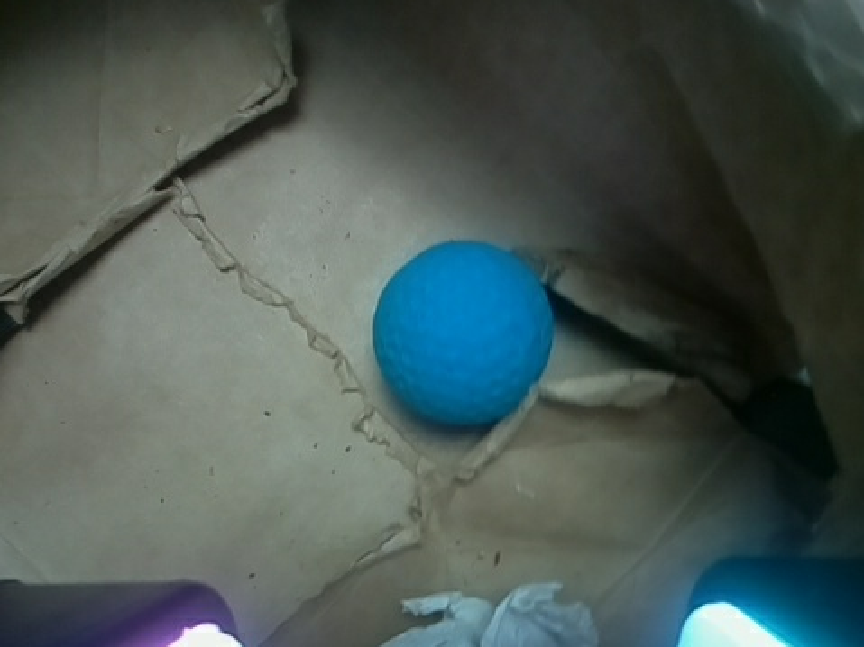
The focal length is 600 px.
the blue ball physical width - 38mm
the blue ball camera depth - 117mm
